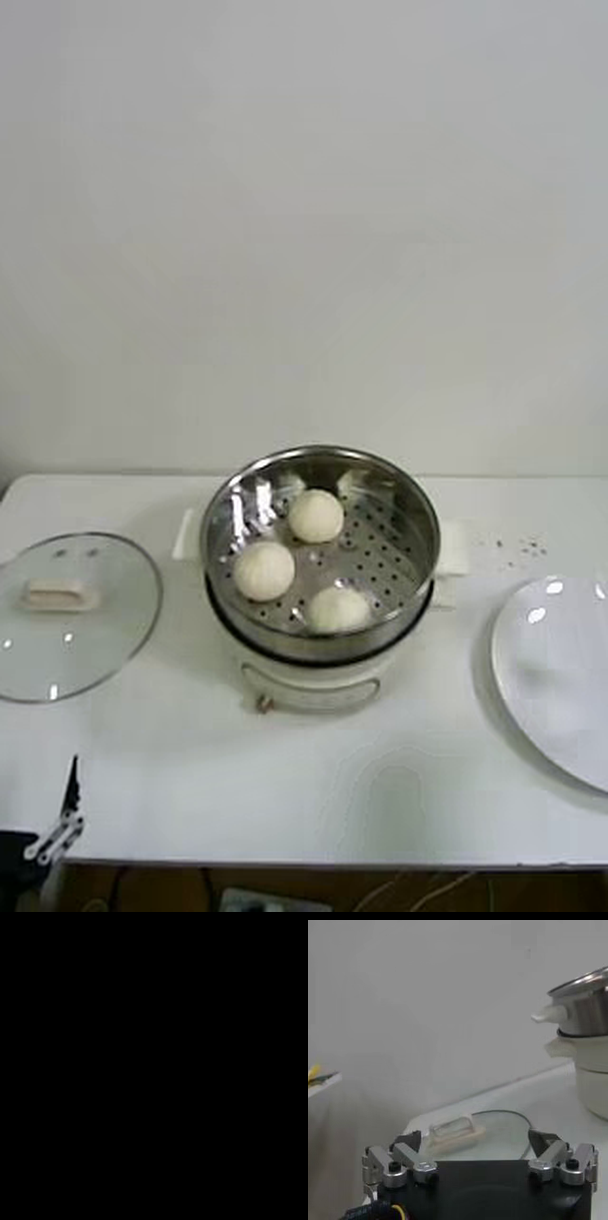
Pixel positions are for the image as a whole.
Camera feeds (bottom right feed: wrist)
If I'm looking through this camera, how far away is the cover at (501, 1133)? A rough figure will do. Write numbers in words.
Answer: fifty-two centimetres
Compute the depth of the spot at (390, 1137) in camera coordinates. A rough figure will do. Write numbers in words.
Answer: eighty-seven centimetres
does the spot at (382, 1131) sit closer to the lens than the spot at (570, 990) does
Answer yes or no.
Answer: no
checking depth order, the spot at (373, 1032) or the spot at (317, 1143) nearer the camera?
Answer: the spot at (373, 1032)
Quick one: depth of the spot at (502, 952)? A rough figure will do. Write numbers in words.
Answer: sixty-nine centimetres
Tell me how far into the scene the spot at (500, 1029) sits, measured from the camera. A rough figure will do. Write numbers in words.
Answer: seventy-five centimetres
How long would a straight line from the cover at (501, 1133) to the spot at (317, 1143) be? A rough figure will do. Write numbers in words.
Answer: seventy centimetres
